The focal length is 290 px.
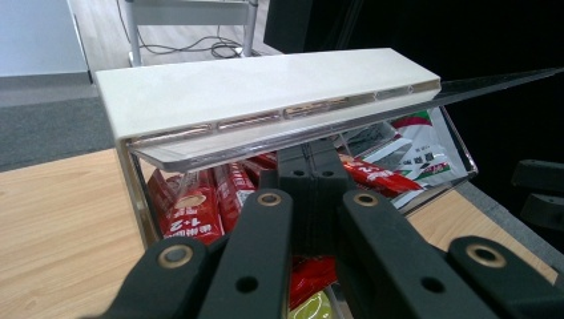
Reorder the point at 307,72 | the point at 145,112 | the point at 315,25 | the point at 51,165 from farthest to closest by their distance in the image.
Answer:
the point at 315,25 → the point at 51,165 → the point at 307,72 → the point at 145,112

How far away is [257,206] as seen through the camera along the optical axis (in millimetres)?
75

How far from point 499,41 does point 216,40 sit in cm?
187.1

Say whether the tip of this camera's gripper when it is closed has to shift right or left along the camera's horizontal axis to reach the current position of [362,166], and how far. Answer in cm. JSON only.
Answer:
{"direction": "right", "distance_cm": 3.9}

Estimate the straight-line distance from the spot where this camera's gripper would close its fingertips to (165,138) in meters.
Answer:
0.071

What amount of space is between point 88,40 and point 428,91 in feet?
7.332

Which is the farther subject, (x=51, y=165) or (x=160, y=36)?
(x=160, y=36)

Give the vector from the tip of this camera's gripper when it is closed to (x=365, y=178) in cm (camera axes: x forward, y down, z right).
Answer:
(5.0, 0.3, 3.7)

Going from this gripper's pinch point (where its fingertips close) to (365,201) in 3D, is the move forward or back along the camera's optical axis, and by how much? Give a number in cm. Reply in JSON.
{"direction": "back", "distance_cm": 3.5}

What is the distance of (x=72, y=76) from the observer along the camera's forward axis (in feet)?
4.829

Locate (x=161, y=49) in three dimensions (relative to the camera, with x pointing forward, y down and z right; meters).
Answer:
(1.981, -0.759, -0.831)

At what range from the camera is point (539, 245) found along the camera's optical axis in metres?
1.358

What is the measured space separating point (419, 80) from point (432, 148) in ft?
0.196

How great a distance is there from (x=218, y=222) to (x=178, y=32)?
8.087ft

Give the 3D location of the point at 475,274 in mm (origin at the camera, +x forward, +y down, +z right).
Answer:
(53, 21, 36)

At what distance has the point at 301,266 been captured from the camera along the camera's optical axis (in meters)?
0.141

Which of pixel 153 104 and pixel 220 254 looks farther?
pixel 153 104

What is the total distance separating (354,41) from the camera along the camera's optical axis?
145.5 centimetres

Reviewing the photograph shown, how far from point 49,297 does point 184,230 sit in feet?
0.928

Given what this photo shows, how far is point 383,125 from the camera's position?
254 millimetres

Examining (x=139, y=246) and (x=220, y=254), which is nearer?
(x=220, y=254)

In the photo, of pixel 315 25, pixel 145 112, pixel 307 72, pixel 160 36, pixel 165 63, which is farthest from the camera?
pixel 160 36

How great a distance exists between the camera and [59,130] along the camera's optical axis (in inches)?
49.47

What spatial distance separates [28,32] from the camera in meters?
1.288

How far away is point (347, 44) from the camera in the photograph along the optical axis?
1.480m

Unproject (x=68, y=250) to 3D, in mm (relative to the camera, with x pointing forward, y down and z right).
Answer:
(329, 104, -246)

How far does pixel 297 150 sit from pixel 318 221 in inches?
1.20
